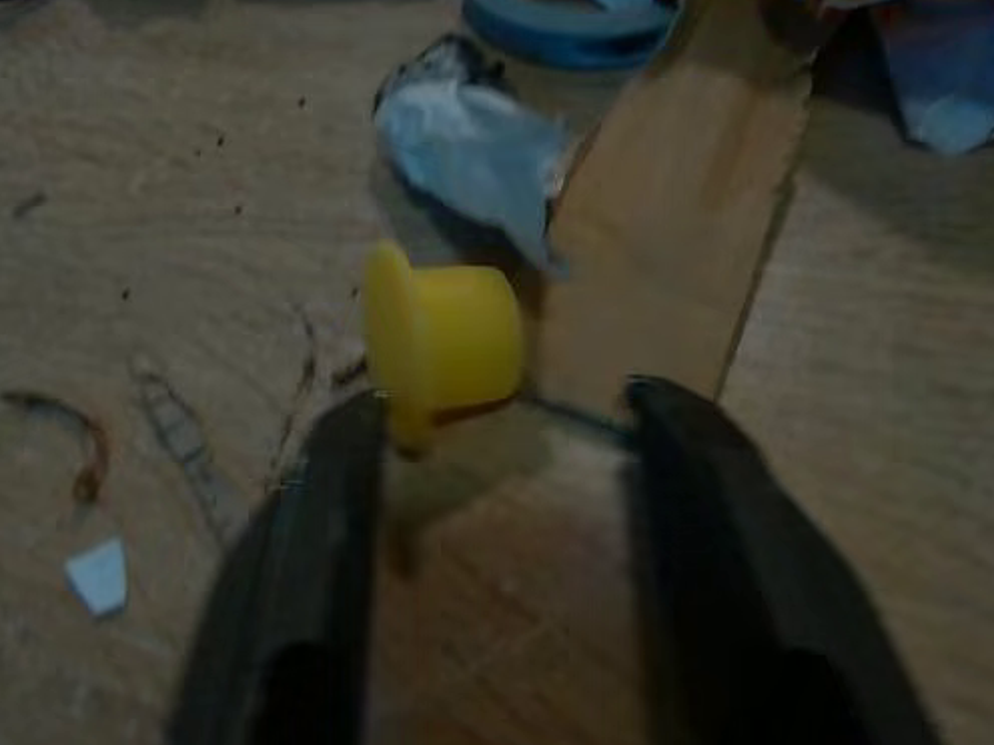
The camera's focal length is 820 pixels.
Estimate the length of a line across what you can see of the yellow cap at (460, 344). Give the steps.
Real size ~ 2.5 cm
Edge pixels: (366, 349), (526, 341)
Apparent size = sqrt((526 - 366)**2 + (349 - 341)**2) = 160 px
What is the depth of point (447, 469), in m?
0.118
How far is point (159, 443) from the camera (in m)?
0.127
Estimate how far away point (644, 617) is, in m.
0.102
